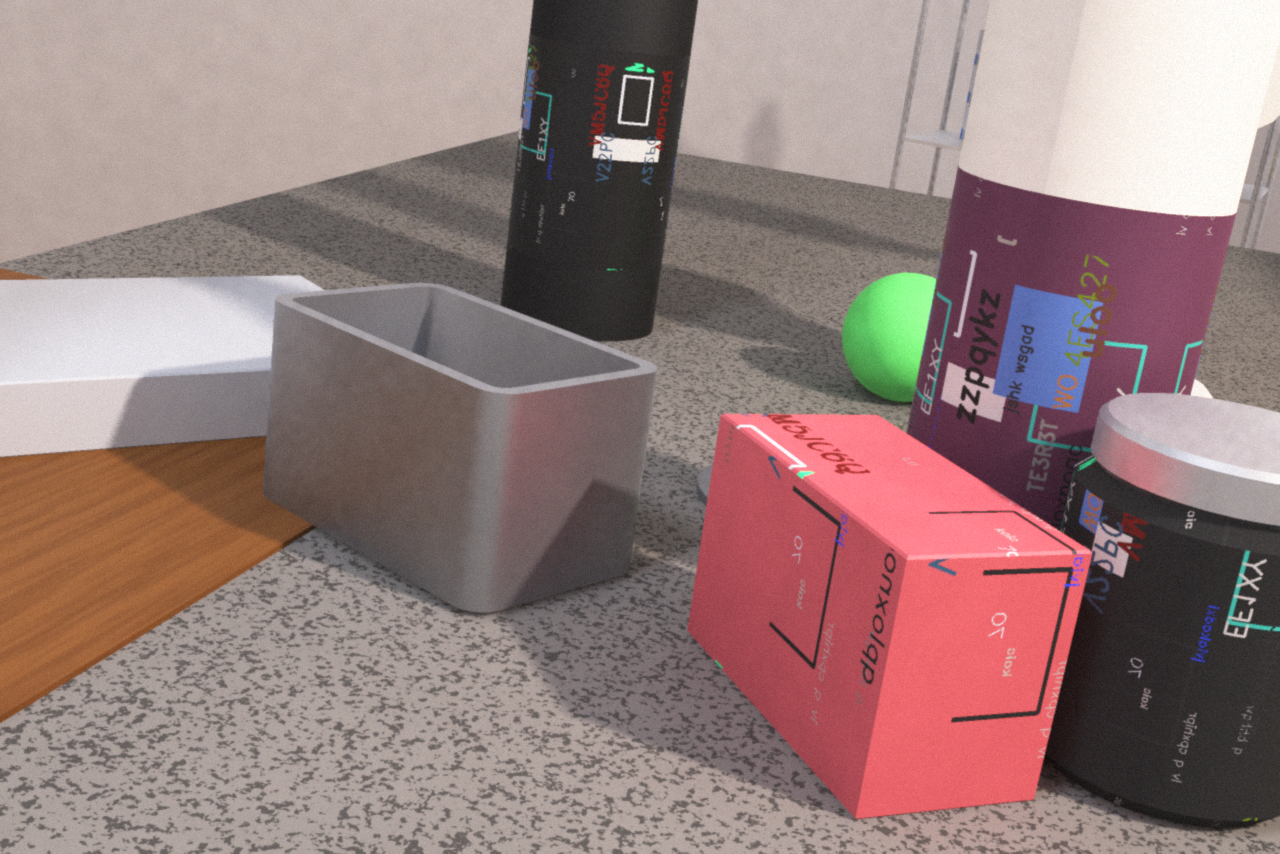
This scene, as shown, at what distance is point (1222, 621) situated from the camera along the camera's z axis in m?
0.405

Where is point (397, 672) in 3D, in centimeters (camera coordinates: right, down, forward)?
(-7.1, 7.2, 45.3)

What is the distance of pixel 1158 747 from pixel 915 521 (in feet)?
0.300

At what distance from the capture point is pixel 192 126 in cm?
377.5

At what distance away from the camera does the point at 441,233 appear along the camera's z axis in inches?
42.24

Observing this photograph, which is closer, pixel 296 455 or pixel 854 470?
pixel 854 470

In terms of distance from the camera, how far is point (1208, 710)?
1.354ft

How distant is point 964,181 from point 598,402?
13.7cm

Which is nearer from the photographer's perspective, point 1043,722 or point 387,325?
point 1043,722

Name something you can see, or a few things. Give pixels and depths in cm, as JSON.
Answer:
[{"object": "ball", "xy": [888, 334], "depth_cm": 77.6}, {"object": "box", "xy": [884, 610], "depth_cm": 39.5}]

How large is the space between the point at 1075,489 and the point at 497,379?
226 millimetres

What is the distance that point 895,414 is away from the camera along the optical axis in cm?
78.7

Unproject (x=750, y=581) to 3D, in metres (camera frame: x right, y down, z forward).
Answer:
(0.033, 0.046, 0.464)

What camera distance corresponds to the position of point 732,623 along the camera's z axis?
47.5 centimetres

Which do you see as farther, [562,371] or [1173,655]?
[562,371]

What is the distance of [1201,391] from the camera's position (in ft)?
2.532

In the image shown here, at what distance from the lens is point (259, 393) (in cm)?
61.6

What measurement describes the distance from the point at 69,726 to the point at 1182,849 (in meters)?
0.295
